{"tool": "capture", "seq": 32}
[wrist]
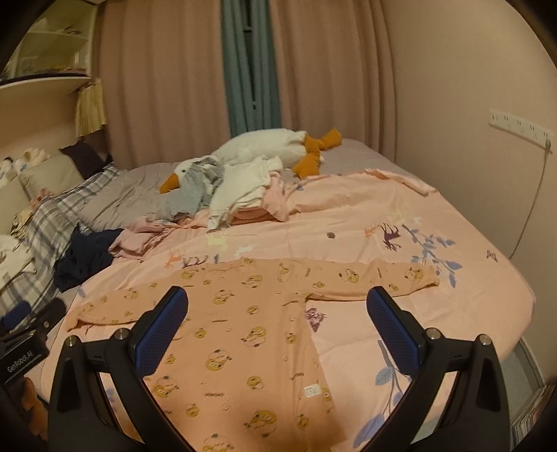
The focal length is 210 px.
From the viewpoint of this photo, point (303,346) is 33.3 centimeters away.
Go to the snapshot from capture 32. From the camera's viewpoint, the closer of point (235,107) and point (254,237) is point (254,237).
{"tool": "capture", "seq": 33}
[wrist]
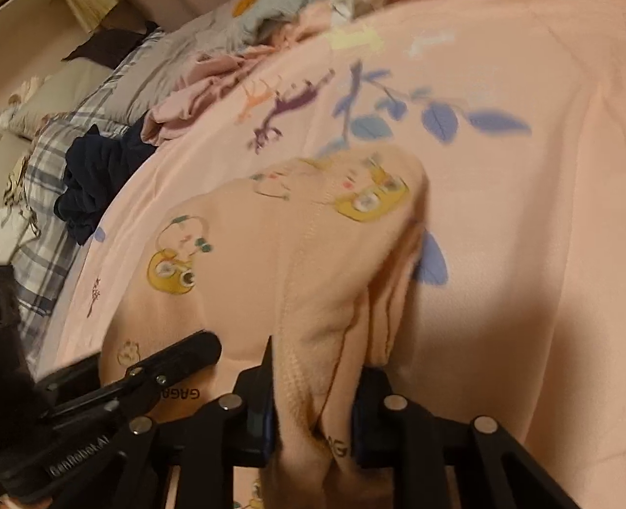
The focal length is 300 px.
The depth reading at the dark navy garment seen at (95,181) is 42.9 centimeters.
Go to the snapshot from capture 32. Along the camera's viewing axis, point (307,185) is 78.8 centimeters out.
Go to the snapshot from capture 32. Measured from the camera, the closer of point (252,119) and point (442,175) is point (442,175).
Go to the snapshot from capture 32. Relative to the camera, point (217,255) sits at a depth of 59.4 centimeters.
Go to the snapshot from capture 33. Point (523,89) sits 14.4 centimeters from the camera.
